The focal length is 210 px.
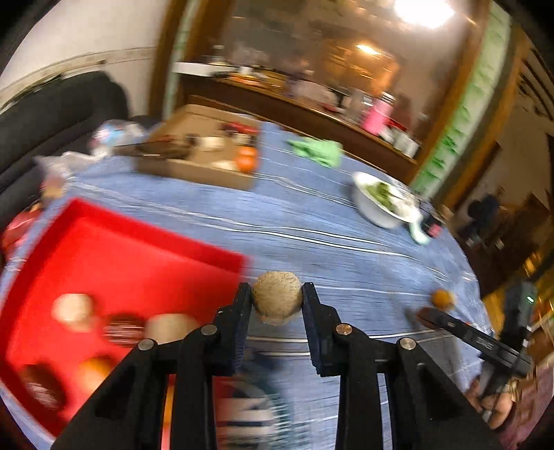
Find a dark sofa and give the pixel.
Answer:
[52,114]

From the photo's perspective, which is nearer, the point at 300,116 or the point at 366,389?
the point at 366,389

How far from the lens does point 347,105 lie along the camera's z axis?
28.67 inches

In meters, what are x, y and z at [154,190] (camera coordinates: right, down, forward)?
(-0.174, -0.061, 0.265)

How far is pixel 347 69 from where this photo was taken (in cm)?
71.7

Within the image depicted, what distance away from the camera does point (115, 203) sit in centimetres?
22.6

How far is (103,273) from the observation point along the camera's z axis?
0.161m

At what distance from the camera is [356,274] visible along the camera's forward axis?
0.282 meters

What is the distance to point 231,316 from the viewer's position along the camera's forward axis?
86mm

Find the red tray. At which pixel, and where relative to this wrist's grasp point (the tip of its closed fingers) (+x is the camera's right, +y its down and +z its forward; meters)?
(145,242), offset (-0.142, -0.025, 0.070)

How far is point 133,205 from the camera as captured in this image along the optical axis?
9.36 inches

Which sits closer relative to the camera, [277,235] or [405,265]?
[277,235]

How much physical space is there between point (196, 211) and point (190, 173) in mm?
65

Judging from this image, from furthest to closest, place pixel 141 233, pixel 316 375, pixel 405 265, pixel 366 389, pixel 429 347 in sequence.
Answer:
pixel 405 265
pixel 429 347
pixel 141 233
pixel 316 375
pixel 366 389

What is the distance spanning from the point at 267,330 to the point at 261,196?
7.98 inches

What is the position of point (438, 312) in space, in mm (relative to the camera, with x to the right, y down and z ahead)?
(209, 102, 201)

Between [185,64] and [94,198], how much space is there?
914 mm

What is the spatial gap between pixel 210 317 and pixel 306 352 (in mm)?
100

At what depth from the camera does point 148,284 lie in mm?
177

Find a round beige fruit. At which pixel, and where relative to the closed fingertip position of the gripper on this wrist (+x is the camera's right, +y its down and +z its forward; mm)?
[276, 297], offset (0, 0, -19)

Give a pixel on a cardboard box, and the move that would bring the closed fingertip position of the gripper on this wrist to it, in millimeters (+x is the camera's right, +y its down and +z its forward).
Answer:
[207, 149], offset (-131, -196, 240)
